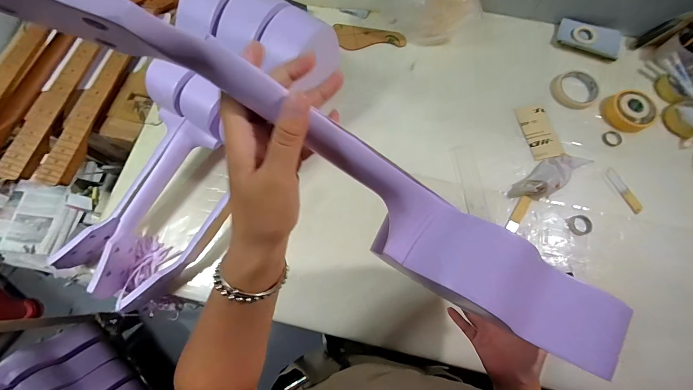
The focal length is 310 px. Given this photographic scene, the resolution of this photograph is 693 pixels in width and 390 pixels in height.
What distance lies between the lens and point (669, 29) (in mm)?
649

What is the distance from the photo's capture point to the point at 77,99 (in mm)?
689

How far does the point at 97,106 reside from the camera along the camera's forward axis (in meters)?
0.681

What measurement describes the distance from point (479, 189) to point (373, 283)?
0.279m

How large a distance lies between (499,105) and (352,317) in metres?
0.546

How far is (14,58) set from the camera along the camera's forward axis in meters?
0.674

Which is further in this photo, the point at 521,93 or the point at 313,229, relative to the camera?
the point at 521,93

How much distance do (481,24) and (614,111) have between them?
32.3cm

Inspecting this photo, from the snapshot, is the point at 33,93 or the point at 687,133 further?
the point at 33,93

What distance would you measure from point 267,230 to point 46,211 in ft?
3.177

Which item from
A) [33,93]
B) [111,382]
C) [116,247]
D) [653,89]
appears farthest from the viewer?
[111,382]

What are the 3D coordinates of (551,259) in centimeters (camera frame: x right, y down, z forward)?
(37.4, 11.7, 56.6)

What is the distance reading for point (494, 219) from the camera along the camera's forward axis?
591 mm

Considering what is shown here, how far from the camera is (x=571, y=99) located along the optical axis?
653mm

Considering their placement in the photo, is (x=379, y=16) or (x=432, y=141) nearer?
(x=432, y=141)

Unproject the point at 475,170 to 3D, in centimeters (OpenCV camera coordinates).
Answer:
(26.2, -5.0, 63.1)

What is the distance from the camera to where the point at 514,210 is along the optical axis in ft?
1.943

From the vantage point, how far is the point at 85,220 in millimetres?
818

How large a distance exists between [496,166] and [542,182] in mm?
88

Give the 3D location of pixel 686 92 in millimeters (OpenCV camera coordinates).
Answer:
(645, -195, 590)

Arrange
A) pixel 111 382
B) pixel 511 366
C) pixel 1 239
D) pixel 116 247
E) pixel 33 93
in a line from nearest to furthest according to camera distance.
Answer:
pixel 511 366, pixel 116 247, pixel 33 93, pixel 1 239, pixel 111 382

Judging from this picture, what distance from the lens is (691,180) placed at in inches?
23.07

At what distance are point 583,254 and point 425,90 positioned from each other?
1.459ft
